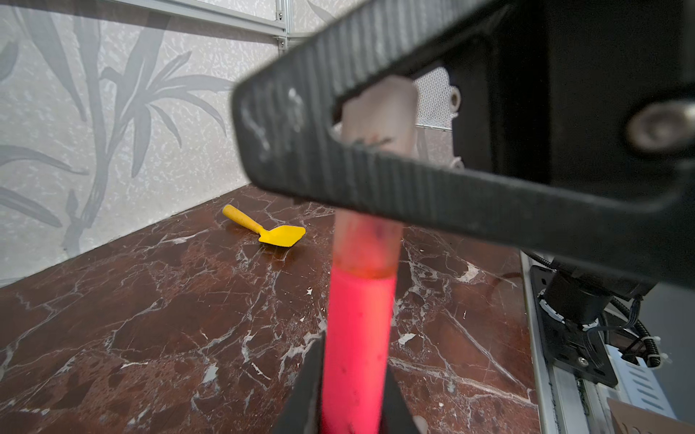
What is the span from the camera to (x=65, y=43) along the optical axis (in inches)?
15.32

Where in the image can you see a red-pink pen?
(357, 319)

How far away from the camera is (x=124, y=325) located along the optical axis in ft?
1.058

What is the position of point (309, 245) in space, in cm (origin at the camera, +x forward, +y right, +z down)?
(48.7, -7.4, 5.6)

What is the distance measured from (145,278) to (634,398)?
67.0cm

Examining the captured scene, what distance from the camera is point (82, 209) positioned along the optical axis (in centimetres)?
45.0

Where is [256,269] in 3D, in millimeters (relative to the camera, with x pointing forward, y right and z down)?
(424, -156, 88)

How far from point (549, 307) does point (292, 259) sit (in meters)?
0.413

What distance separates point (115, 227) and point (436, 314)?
2.082 ft

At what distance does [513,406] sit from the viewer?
0.267 metres

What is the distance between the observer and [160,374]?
275mm

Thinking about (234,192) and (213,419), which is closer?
(213,419)

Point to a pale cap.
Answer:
(375, 112)

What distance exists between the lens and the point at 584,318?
1.098 ft

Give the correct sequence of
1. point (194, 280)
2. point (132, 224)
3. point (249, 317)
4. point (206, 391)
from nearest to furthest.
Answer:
point (206, 391) → point (249, 317) → point (194, 280) → point (132, 224)

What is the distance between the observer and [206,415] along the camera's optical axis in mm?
246

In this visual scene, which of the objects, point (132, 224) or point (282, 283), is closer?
point (282, 283)

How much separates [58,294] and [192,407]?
29.8cm

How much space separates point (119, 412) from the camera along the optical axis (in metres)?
0.244
